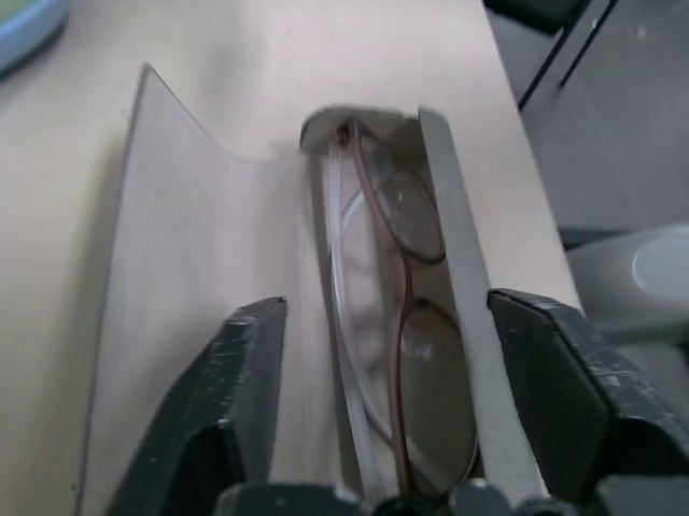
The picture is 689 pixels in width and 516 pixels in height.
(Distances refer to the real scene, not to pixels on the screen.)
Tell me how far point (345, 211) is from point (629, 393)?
0.103m

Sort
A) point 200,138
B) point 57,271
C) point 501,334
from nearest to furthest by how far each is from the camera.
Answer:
point 501,334 < point 57,271 < point 200,138

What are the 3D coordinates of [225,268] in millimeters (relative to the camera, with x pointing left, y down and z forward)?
(38, 3, 134)

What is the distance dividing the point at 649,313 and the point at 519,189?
232 mm

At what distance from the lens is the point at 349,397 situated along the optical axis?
0.381 feet

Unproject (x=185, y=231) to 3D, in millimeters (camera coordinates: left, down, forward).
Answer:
(49, -9, 130)

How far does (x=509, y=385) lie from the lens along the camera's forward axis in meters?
0.099

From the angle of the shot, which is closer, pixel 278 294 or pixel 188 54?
pixel 278 294

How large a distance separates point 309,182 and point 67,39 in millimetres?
118

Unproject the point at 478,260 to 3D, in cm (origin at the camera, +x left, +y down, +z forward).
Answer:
(-3.9, 0.0, 12.3)

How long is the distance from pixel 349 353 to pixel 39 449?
81mm

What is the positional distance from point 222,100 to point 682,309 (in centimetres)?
33.4

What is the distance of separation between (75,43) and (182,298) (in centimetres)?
12.7

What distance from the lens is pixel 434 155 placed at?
0.481ft

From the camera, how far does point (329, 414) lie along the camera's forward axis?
0.117 metres

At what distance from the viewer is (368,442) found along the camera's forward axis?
0.110 m

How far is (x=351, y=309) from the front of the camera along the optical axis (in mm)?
132

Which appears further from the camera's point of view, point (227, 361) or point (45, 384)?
point (45, 384)

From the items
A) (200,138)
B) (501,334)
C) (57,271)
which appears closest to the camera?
(501,334)

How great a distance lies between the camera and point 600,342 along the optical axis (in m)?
0.072

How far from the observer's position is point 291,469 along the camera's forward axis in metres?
0.109

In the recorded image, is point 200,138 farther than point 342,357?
Yes

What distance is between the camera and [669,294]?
307 millimetres
